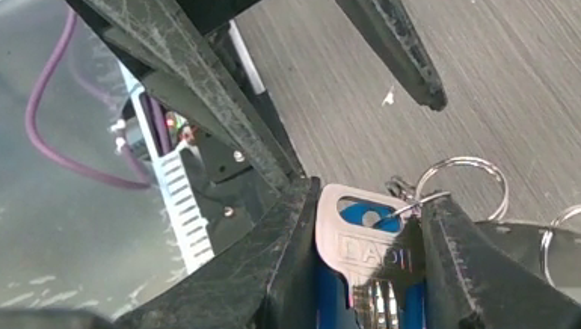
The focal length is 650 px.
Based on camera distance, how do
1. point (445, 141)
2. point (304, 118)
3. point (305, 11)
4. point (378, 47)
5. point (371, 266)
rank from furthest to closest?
point (305, 11)
point (304, 118)
point (445, 141)
point (378, 47)
point (371, 266)

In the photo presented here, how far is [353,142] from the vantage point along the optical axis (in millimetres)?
593

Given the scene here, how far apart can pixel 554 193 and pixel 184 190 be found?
331mm

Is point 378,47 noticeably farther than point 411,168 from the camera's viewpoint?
No

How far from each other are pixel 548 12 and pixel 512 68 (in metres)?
0.068

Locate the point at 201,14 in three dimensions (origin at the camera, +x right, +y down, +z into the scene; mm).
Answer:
(-27, -47, 205)

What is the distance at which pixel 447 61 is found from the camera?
0.591 meters

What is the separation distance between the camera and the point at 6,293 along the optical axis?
0.650 metres

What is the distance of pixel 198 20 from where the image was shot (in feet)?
0.676

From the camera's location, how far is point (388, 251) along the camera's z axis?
127mm

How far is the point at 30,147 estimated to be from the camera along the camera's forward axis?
0.705 meters

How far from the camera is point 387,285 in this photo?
12.6 cm

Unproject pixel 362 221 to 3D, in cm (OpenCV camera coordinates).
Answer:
(1.5, 1.1, 13.4)

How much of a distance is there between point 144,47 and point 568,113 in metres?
0.463

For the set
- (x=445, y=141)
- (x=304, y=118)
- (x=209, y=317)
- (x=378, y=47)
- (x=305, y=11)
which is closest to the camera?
(x=209, y=317)

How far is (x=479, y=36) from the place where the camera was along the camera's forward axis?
589 mm

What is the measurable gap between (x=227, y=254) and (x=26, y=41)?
0.732 m

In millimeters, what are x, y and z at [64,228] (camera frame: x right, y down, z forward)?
(-209, 59, 656)

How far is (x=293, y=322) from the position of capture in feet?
0.323

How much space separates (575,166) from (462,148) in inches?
3.82

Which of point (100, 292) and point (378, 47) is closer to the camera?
point (378, 47)

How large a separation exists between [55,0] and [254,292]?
29.88 inches
